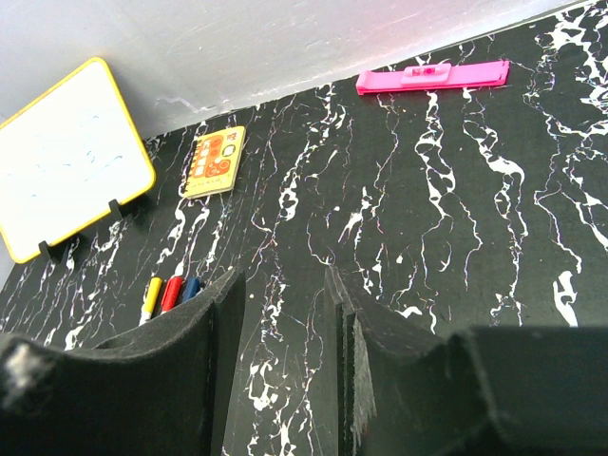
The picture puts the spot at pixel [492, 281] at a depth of 11.3 in.
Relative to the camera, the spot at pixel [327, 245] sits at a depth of 14.6 in.
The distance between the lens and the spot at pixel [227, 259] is 16.8 in.
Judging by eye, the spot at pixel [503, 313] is 10.7 in from the camera.
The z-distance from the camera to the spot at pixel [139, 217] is 21.6 in.
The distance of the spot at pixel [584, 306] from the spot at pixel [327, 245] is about 8.3 in.
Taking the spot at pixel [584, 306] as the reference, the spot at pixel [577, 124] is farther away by 2.3 in.
